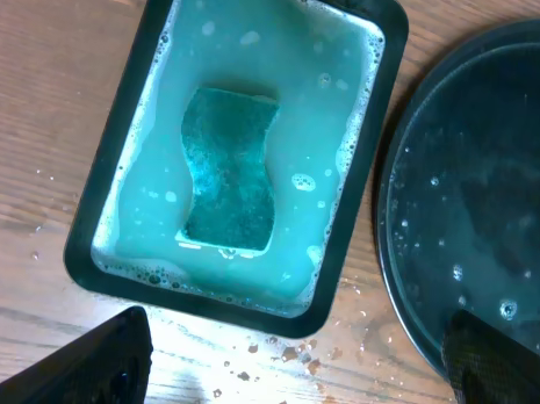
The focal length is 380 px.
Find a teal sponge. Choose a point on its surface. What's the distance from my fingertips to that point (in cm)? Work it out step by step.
Where the fingertips would meet: pixel (293, 329), depth ≈ 9.5 cm
Teal sponge: pixel (228, 170), depth ≈ 29.8 cm
Forward = object depth - fingertip depth = 29.8 - 9.5 = 20.3 cm
Right of the fingertips ≈ -5.4 cm
Down from the fingertips ≈ -5.4 cm
Distance = √(forward² + right² + down²) = √(20.3² + (-5.4)² + (-5.4)²) = 21.7 cm
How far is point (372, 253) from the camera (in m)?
0.331
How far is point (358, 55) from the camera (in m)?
0.321
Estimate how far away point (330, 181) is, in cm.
31.8
